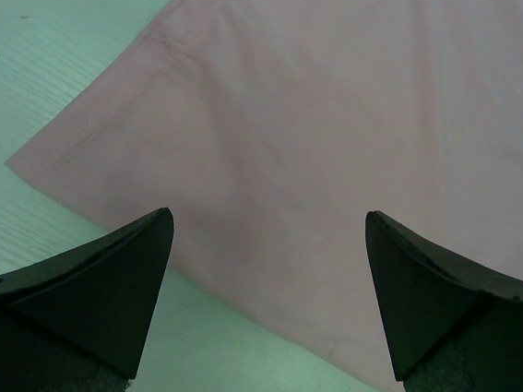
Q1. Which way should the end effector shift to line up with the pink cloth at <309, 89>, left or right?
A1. right

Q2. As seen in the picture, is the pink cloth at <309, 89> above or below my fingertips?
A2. above

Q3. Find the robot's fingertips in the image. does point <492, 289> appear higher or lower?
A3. lower

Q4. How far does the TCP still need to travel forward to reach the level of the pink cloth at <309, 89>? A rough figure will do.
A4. 13 centimeters

